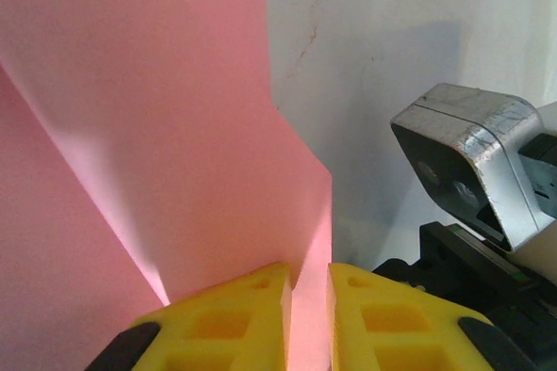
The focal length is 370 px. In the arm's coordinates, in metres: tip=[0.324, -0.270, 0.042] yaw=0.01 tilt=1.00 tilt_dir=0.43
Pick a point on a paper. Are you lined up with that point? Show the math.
Paper: at (141, 107)
Where the gripper would land if lowered vertically: (243, 261)
Gap right in the image ≈ -0.029 m
Gap up in the image ≈ 0.045 m
Image right, in the arm's axes = (cos(yaw), sin(yaw)) = (cos(0.01), sin(0.01)) = (1.000, 0.010)
Image up, in the arm's axes = (-sin(yaw), cos(yaw)) = (-0.010, 1.000)
Move = gap right * image right + gap up * image up = -0.029 * (1.000, 0.010) + 0.045 * (-0.010, 1.000) = (-0.029, 0.045) m
New position = tip + move = (0.324, -0.270) + (-0.029, 0.045) = (0.295, -0.225) m
Distance to move = sqrt((-0.029)^2 + 0.045^2) = 0.054 m
Lined up (within 0.02 m)? 0.054 >= 0.02, so no
